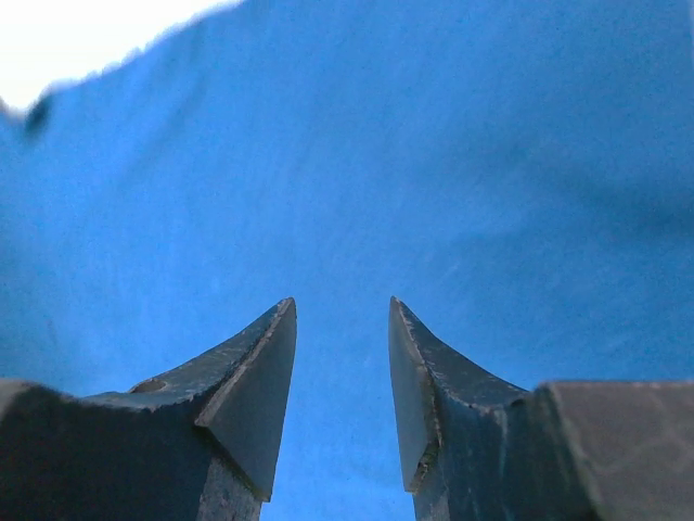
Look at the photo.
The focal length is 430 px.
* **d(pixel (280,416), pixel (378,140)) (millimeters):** 143
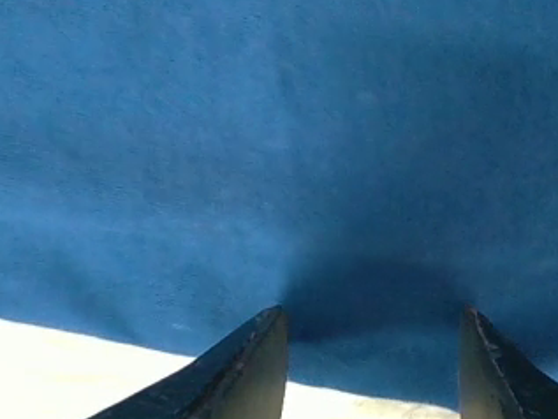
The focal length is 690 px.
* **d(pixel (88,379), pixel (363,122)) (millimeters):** 114
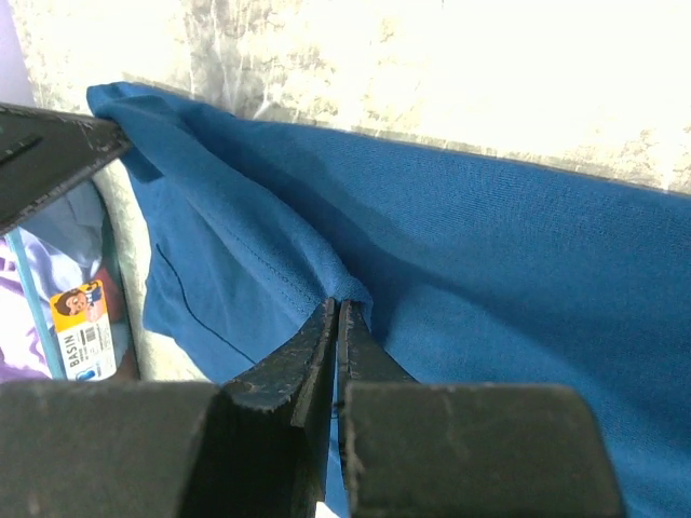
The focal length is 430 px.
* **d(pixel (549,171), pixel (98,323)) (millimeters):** 453
